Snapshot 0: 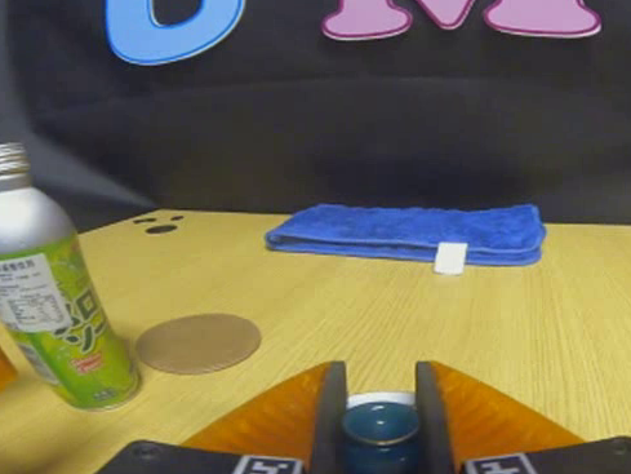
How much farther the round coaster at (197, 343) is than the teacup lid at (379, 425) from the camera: 21 cm.
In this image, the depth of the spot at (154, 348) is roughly 31 cm.
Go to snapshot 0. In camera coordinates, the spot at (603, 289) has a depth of 33 cm.
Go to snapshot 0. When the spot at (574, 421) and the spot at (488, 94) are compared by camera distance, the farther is the spot at (488, 94).
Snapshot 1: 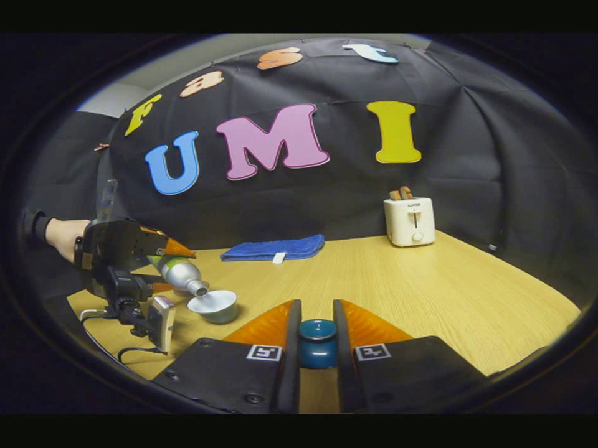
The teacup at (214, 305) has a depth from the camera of 28 cm.
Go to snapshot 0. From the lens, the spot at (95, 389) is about 22 cm away.
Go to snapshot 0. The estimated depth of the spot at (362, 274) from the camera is 44 cm.
